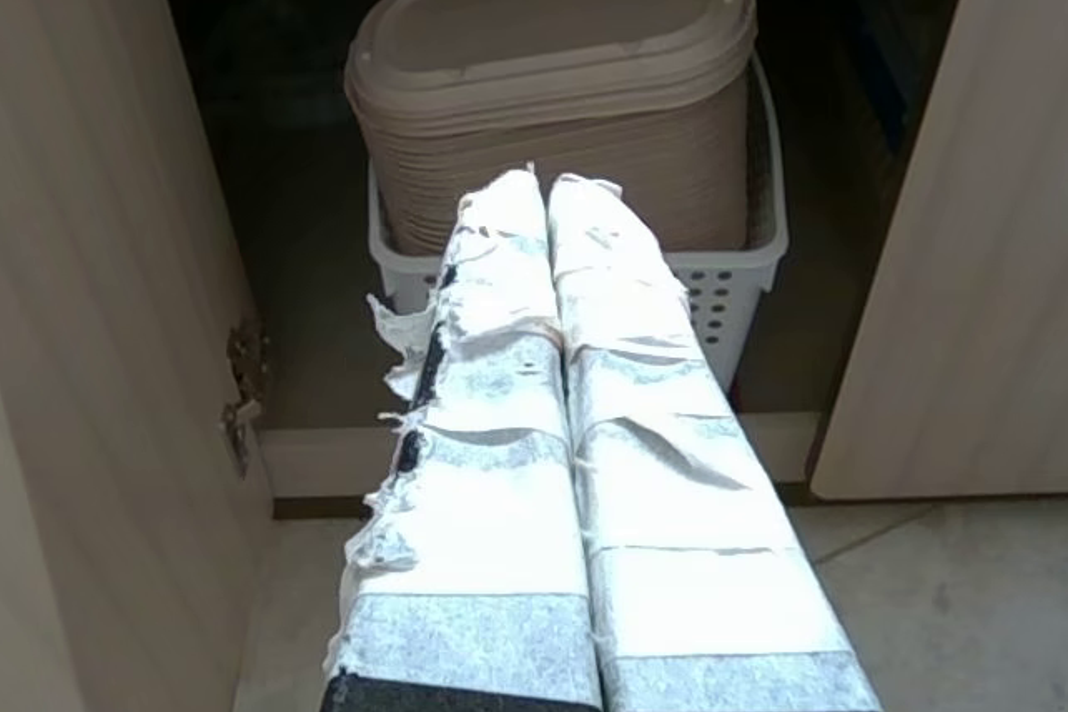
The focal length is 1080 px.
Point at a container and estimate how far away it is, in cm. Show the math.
Location: (559, 64)
Endpoints: (350, 100), (747, 95)
Size in the image = sqrt((747 - 350)**2 + (100 - 95)**2) = 397 px
Real size ~ 22.6 cm
Distance = focal length * real size / size in the image = 1080 * 22.6 / 397 = 61.5 cm
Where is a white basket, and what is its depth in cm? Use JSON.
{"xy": [729, 276], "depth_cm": 65.4}
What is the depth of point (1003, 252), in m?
0.595
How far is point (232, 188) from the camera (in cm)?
100.4
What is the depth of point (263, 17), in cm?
109.9
